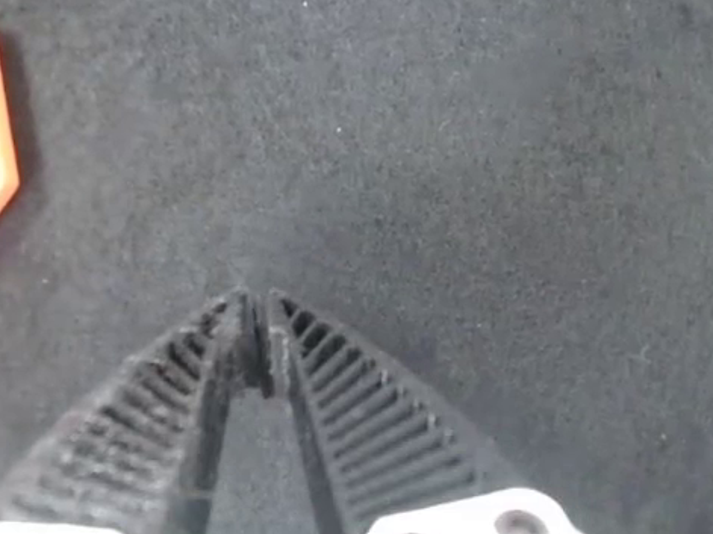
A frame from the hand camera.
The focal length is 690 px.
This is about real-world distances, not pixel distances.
Distance (pixel 97,32, pixel 297,41) ... 4.1 centimetres
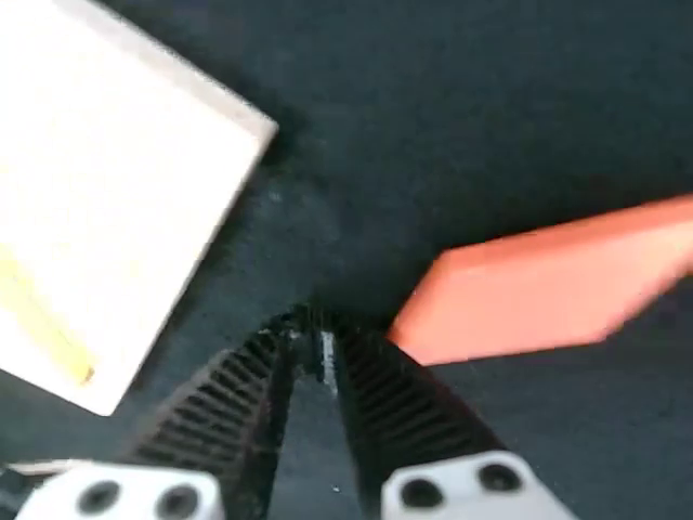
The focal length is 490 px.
Distance (pixel 618,252, pixel 434,111) ... 4.3 centimetres
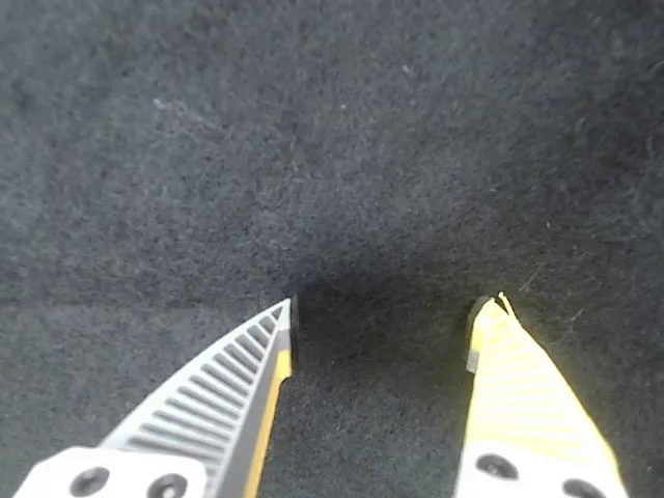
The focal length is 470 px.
Distance (pixel 120,180, pixel 465,413) ... 11.0 centimetres
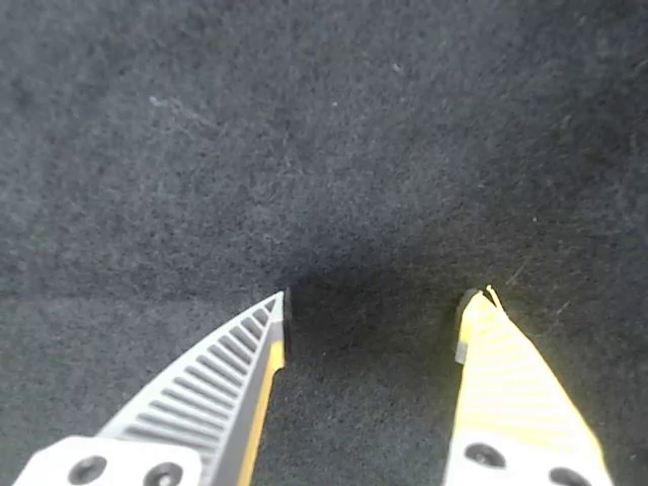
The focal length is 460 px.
Distance (pixel 223,139, pixel 551,211) ... 8.0 centimetres
